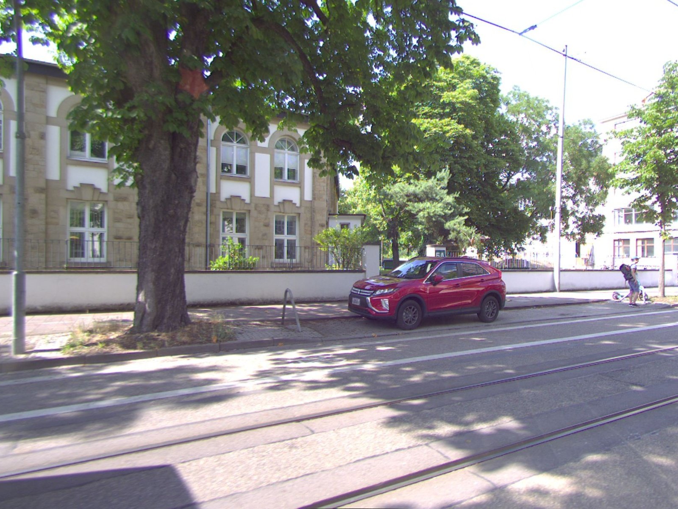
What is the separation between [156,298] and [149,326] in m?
0.50

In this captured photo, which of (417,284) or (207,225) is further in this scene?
(207,225)

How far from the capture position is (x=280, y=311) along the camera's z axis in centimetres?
958

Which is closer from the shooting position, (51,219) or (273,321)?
(273,321)

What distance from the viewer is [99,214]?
20.3 metres

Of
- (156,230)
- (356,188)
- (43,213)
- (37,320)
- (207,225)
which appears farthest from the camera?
(356,188)

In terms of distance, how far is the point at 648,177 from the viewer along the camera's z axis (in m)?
15.8

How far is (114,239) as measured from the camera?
16.6 m

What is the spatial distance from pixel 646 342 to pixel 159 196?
934 centimetres

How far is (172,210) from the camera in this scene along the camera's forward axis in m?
7.92

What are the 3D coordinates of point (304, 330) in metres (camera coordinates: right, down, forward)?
(-0.72, 1.53, 8.81)

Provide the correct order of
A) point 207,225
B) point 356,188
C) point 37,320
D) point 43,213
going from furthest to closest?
point 356,188, point 207,225, point 43,213, point 37,320

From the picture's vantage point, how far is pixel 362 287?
988 centimetres

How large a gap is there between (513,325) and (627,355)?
3511 millimetres

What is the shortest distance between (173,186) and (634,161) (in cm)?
1841

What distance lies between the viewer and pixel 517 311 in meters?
12.4

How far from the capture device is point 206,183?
18062 millimetres

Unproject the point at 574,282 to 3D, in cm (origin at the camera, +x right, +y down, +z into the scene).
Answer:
(1173, 133, 2017)

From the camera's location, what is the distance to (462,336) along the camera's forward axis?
8395 mm

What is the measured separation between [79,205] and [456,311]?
48.1ft

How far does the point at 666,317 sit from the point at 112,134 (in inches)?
535

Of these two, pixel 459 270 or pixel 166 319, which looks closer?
pixel 166 319

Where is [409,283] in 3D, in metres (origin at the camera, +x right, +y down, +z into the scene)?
(1.63, 0.66, 9.63)
